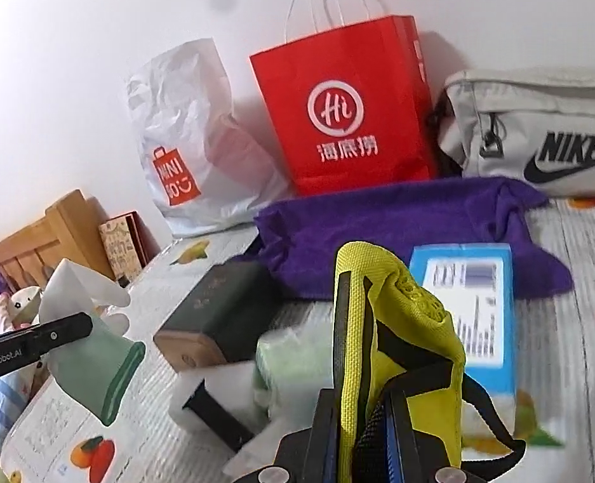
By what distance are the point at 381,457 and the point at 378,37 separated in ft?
1.709

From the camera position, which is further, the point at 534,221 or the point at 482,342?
the point at 534,221

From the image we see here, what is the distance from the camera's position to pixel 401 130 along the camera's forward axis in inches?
20.89

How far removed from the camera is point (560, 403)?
21.6 cm

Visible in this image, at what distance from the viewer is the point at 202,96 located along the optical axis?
0.570 metres

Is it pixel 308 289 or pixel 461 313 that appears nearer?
pixel 461 313

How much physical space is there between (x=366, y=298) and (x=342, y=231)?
0.439m

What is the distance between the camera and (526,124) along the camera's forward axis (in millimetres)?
435

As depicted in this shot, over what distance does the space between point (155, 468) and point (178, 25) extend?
772 mm

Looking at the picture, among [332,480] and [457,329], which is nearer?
[332,480]

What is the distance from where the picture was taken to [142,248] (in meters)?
1.041

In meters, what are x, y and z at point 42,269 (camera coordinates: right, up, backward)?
(-0.993, -0.063, -1.283)

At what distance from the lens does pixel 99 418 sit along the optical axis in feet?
0.829

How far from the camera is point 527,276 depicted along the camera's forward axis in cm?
31.9

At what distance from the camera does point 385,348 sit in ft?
0.362

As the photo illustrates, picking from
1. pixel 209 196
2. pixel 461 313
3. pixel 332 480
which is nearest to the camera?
pixel 332 480

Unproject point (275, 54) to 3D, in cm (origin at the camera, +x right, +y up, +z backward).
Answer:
(-4.3, 28.4, -54.9)

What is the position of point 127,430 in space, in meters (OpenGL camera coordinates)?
(-0.182, -0.182, -0.342)

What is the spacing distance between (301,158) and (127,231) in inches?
24.08

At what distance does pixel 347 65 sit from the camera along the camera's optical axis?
0.513 m

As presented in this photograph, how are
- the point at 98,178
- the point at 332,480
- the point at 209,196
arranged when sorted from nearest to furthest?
the point at 332,480 → the point at 209,196 → the point at 98,178

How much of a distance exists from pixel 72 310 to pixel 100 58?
31.82 inches

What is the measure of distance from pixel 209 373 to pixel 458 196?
0.391 metres
